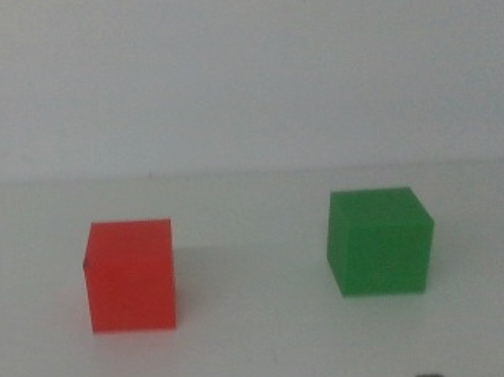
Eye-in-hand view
required jaw opening for the red cube @ (129, 277): 5 cm
lens-to-red cube @ (129, 277) distance: 42 cm
